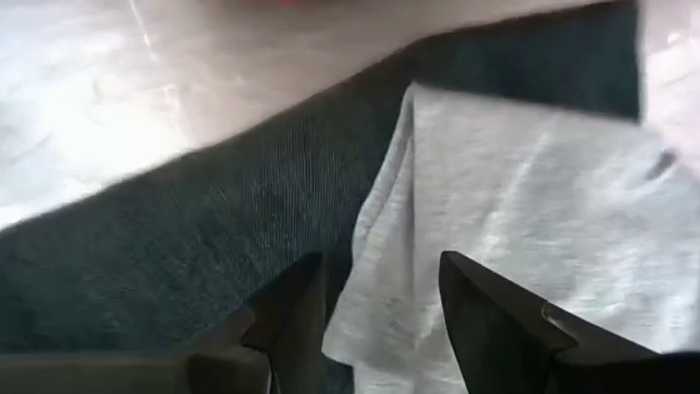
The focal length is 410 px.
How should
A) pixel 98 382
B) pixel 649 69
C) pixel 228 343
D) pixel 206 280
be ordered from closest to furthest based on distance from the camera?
pixel 98 382 → pixel 228 343 → pixel 206 280 → pixel 649 69

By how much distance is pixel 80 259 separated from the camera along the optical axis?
135 millimetres

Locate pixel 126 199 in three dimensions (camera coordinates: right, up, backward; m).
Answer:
(-0.079, -0.001, -0.141)

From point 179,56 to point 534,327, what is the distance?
0.17 m

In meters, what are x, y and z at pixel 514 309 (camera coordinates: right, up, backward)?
(0.029, -0.020, -0.072)

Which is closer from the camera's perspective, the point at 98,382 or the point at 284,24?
the point at 98,382

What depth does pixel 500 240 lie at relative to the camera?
6.42 inches

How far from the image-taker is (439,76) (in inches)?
6.85

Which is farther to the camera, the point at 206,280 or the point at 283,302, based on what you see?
the point at 206,280

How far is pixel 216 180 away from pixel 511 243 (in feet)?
0.39

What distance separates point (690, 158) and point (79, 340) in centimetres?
32.0

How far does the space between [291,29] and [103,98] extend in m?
0.09

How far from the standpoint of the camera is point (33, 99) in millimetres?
155

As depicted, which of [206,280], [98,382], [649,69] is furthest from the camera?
[649,69]

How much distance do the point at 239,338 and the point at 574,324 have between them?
0.05 meters

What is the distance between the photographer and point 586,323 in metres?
0.07

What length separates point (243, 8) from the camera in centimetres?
18.2

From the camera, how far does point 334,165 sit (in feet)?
0.51

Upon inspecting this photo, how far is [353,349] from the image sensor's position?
0.14 metres

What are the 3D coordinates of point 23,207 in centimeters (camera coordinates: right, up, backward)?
(-12.2, -0.4, -14.8)

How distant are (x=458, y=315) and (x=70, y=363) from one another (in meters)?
0.08

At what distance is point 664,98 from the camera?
0.792 ft

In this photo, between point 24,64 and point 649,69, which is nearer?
point 24,64
